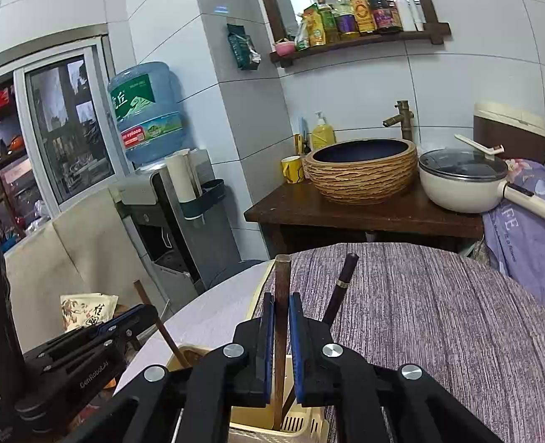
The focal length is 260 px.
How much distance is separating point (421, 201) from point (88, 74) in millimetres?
1420

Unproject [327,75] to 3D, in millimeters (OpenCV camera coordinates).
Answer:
(229, -630, 965)

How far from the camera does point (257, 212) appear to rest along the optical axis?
927 millimetres

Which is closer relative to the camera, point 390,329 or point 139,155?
point 390,329

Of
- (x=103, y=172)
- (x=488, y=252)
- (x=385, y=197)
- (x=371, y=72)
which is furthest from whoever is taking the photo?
(x=103, y=172)

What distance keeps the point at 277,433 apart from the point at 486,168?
0.711 m

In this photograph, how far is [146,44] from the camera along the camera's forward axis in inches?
34.45

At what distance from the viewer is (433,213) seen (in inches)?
23.90

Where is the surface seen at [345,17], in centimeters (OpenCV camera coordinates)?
(26.7, -77.6, 72.0)

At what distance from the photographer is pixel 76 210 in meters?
0.842

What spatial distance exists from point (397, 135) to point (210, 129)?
74.8 centimetres

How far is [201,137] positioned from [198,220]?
33.9cm

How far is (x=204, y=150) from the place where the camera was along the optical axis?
0.990 m

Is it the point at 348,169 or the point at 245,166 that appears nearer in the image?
the point at 348,169

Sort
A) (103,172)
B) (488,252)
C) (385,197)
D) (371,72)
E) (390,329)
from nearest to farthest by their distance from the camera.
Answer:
1. (390,329)
2. (488,252)
3. (385,197)
4. (371,72)
5. (103,172)

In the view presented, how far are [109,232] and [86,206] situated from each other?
16.2 cm

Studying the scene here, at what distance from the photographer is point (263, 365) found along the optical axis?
7.1 cm

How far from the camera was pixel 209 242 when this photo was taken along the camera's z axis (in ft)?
3.418

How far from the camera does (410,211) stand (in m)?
0.648

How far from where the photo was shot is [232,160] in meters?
0.947

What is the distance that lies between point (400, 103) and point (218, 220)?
86.3cm

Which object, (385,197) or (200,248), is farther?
(200,248)

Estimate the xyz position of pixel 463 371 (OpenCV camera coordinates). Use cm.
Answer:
(25.8, 20.0, 23.1)
